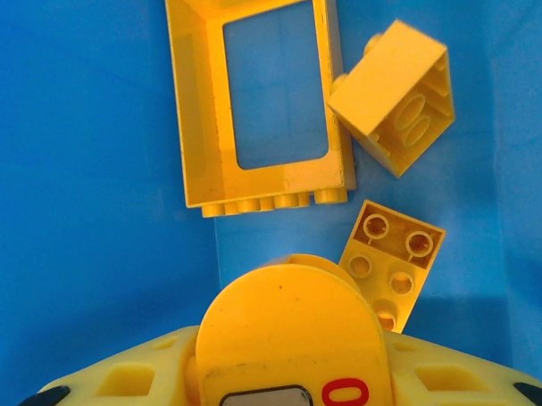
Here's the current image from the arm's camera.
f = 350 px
Excluding the object nearer the right edge of the view, which one remains, the studded orange brick at 393,262 or the rounded orange lego at 290,331? -> the rounded orange lego
If a depth image from this camera shows near things brighter, would the studded orange brick at 393,262 appear darker than the rounded orange lego at 290,331? -> yes
If the robot finishes with the studded orange brick at 393,262 and moves on to the rounded orange lego at 290,331, is its sideways motion in the image to the right or left? -> left
To slide the orange block at 393,99 toward the centre of the photo, which side of it should I push, right or left? -> right
